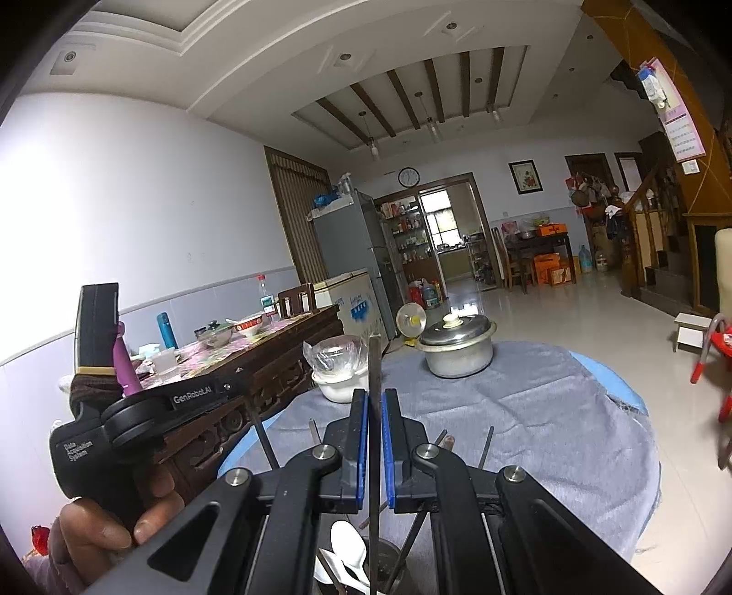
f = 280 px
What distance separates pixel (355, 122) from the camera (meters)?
About 2.95 m
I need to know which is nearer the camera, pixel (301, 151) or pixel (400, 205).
Pixel (301, 151)
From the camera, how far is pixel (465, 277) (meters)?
About 5.02 m
